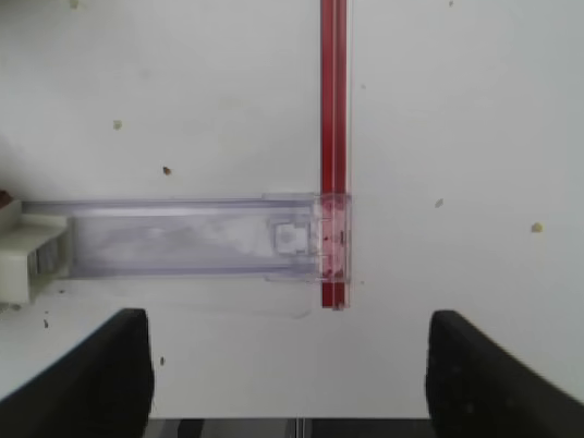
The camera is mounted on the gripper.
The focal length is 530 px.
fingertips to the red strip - 11.4 cm.
